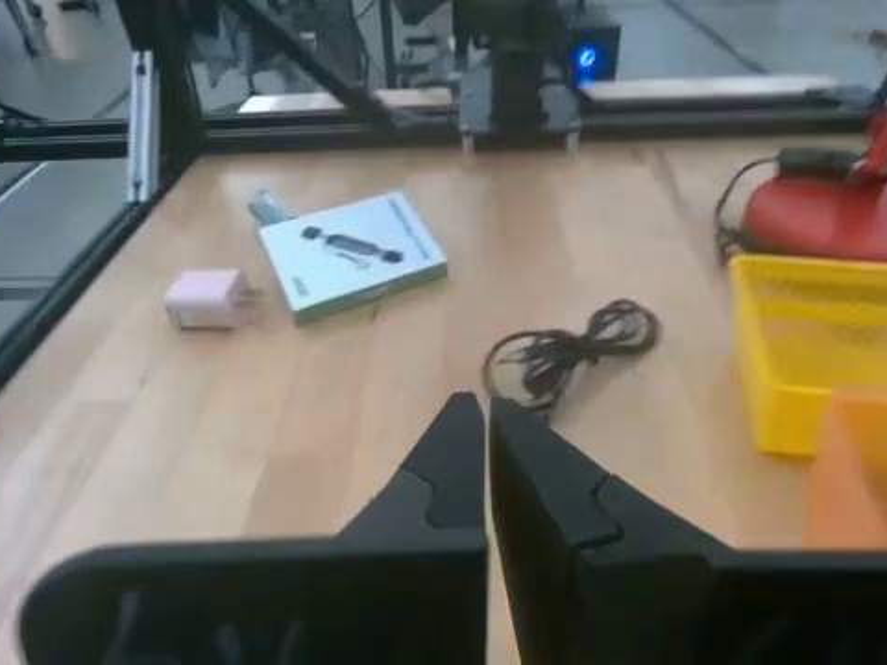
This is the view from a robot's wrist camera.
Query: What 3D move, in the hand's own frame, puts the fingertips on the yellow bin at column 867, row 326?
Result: right 9.4 inches, down 2.6 inches, forward 9.3 inches
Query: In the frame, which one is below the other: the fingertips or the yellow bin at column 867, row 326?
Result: the fingertips
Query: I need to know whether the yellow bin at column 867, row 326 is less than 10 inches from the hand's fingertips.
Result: nope
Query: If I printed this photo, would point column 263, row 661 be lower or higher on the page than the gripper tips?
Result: lower
